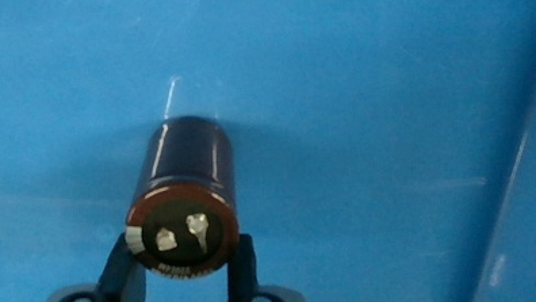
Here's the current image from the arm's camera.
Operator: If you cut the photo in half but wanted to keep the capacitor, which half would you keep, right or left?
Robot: left
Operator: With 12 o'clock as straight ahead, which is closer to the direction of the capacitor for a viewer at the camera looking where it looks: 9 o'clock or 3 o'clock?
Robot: 9 o'clock
